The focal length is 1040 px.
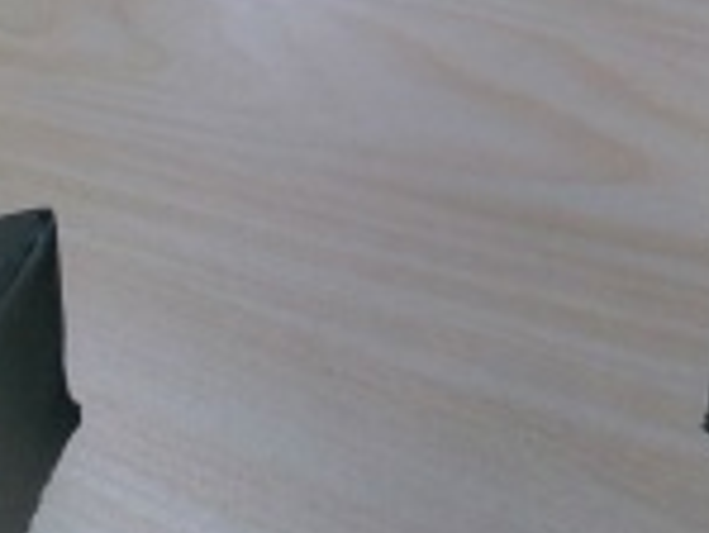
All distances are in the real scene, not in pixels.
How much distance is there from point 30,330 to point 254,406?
0.228 feet

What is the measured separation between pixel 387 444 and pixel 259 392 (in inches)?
0.84

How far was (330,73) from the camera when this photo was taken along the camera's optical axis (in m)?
0.200

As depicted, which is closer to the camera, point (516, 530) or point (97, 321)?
point (516, 530)

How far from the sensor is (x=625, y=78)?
193 millimetres

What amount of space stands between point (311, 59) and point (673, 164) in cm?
7.1

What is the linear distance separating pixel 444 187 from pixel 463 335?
30mm

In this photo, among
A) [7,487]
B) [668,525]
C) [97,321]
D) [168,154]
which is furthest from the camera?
[168,154]

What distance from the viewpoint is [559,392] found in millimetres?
153

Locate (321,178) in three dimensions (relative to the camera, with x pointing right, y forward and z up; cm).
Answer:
(-0.6, 18.3, 1.6)

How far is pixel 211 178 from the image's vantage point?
185 millimetres

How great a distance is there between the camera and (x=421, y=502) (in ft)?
0.474

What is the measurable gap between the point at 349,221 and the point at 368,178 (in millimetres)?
10

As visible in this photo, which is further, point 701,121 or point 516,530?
point 701,121

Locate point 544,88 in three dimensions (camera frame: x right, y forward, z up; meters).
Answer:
(0.035, 0.193, 0.033)

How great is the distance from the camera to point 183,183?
18.5cm

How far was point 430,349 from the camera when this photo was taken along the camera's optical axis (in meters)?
0.160

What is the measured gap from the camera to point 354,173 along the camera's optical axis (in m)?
0.183

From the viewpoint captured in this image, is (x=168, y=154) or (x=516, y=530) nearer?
(x=516, y=530)

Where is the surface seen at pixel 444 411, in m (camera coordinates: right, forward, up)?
(0.013, 0.153, -0.021)

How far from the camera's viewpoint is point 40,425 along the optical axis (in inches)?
3.65

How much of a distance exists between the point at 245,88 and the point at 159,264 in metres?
0.045

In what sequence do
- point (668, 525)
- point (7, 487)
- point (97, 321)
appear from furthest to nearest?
point (97, 321) → point (668, 525) → point (7, 487)
